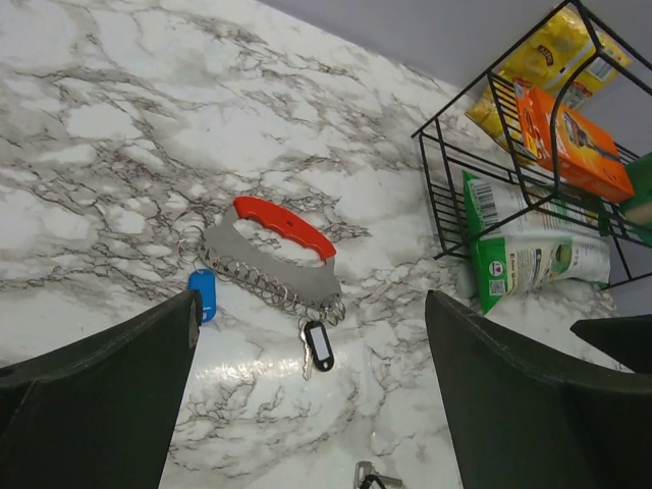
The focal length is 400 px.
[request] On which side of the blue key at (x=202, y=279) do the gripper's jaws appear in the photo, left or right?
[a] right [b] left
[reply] a
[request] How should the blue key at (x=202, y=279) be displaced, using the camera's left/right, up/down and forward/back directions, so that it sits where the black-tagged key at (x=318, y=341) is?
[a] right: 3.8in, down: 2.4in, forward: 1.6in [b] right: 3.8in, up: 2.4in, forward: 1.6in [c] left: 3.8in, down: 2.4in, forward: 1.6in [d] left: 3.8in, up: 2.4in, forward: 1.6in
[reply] a
